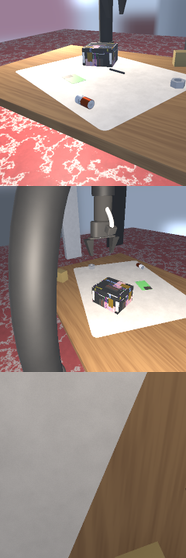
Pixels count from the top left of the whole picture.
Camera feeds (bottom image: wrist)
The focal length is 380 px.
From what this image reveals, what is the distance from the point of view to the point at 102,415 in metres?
0.304

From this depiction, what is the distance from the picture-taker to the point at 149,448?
12.86 inches

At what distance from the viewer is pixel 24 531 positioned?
353mm

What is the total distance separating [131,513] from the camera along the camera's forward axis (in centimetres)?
35.9

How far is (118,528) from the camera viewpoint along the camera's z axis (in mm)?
367

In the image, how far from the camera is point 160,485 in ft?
1.141

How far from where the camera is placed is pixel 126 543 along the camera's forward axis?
0.377 m

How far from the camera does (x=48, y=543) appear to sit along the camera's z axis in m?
0.364

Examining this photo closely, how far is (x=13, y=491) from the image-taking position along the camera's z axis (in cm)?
32.9
